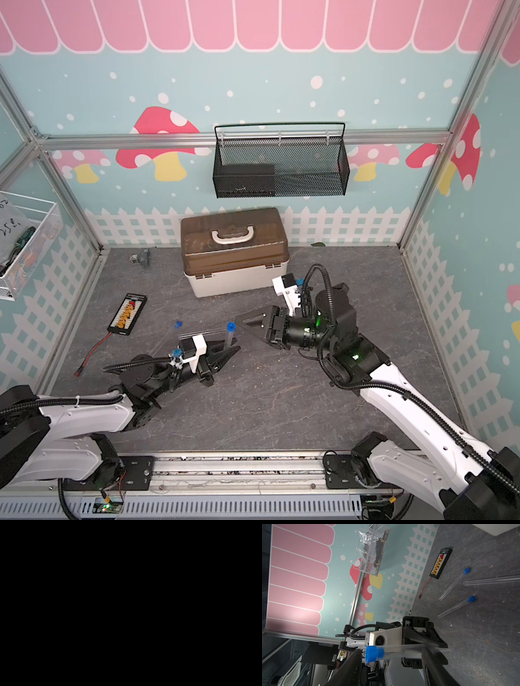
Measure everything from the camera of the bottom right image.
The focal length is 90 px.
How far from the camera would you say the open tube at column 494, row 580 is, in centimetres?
Estimated at 27.8 centimetres.
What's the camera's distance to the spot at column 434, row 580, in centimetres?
53.8 centimetres from the camera.
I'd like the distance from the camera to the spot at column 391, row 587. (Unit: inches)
It's 28.5 inches away.
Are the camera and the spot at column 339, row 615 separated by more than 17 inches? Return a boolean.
True
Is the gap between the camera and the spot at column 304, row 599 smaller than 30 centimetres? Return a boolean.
False
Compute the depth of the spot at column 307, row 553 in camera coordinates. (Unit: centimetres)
Estimated at 56.4 centimetres.
